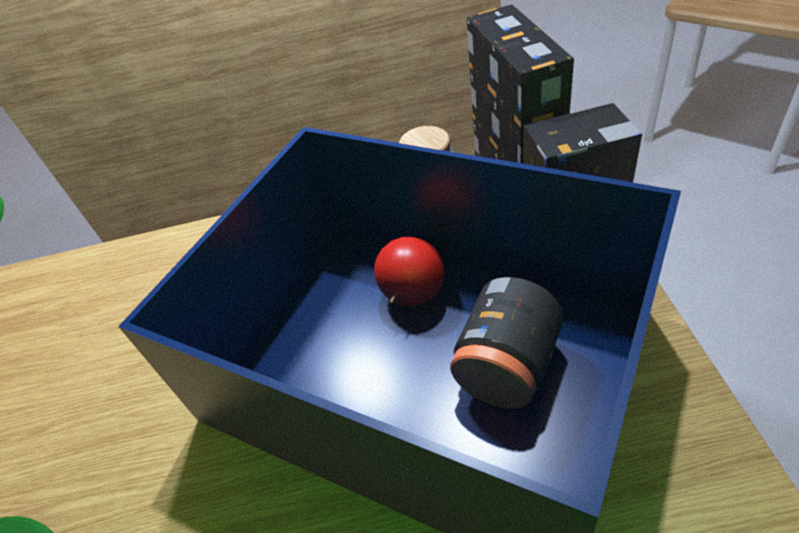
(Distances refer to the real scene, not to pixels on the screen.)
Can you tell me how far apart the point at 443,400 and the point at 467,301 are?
0.129 meters

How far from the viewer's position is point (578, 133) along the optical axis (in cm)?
58.6

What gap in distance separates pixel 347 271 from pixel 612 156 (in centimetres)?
33.7

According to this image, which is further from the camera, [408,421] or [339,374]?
[339,374]

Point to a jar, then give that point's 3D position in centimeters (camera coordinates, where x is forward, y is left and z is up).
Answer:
[507,342], at (51.7, -9.7, -6.8)

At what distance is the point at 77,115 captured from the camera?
41.05 inches

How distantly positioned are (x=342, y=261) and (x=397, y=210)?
0.360 feet

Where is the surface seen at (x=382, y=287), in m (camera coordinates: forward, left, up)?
(0.640, 0.019, -0.024)

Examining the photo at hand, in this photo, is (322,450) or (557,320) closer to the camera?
(322,450)

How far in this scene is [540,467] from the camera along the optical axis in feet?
1.720

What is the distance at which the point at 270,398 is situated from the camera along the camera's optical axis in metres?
0.445

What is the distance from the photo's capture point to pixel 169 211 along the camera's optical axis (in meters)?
1.227

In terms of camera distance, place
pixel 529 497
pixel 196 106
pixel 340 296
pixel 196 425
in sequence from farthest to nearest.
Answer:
pixel 196 106
pixel 340 296
pixel 196 425
pixel 529 497

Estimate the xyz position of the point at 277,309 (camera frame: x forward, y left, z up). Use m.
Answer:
(0.687, 0.146, -0.051)

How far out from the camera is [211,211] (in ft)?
4.090

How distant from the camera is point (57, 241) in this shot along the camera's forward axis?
2100mm

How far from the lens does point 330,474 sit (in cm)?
52.9

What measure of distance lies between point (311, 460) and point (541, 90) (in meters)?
0.437
